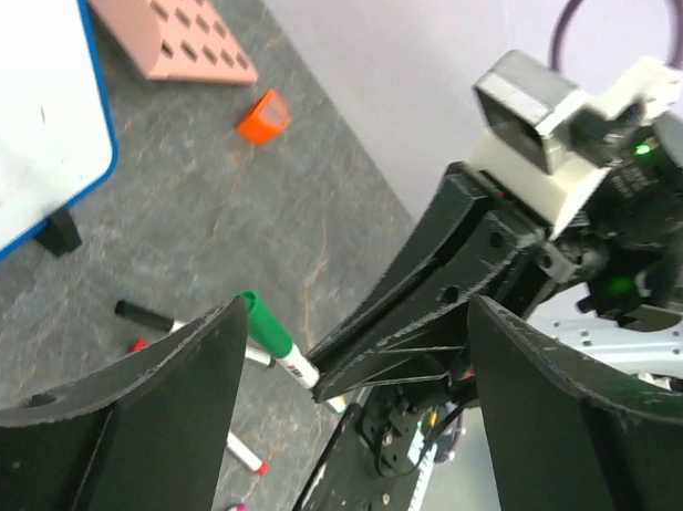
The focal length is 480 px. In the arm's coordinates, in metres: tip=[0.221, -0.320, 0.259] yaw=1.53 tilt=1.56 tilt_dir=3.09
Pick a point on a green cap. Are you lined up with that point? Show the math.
Green cap: pixel (266, 329)
Going straight down, the gripper lands at: (66, 460)
Error right in the image ≈ -0.005 m (measured parallel to the ground, though from here the point appears right of the landing spot)
Error up in the image ≈ 0.006 m
Image right, in the arm's axes = (cos(yaw), sin(yaw)) = (cos(1.53), sin(1.53)) = (0.041, 0.999)
Image up, in the arm's axes = (-sin(yaw), cos(yaw)) = (-0.999, 0.041)
Move = error right × image right + error up × image up = -0.005 × (0.041, 0.999) + 0.006 × (-0.999, 0.041) = (-0.006, -0.005) m
Goal = tip + move = (0.221, -0.320) + (-0.006, -0.005) = (0.215, -0.325) m
Distance to move = √((-0.006)² + (-0.005)²) = 0.008 m
Lined up (within 0.02 m)? 0.008 < 0.02, so yes
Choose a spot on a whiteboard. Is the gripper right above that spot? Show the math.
Whiteboard: pixel (1, 146)
Going straight down, the gripper lands at: (66, 460)
Error right in the image ≈ -0.108 m
Error up in the image ≈ 0.131 m
Image right, in the arm's axes = (cos(yaw), sin(yaw)) = (cos(1.53), sin(1.53)) = (0.041, 0.999)
Image up, in the arm's axes = (-sin(yaw), cos(yaw)) = (-0.999, 0.041)
Move = error right × image right + error up × image up = -0.108 × (0.041, 0.999) + 0.131 × (-0.999, 0.041) = (-0.135, -0.103) m
Goal = tip + move = (0.221, -0.320) + (-0.135, -0.103) = (0.086, -0.423) m
Distance to move = √((-0.135)² + (-0.103)²) = 0.170 m
Lined up (within 0.02 m)? 0.170 ≥ 0.02, so no
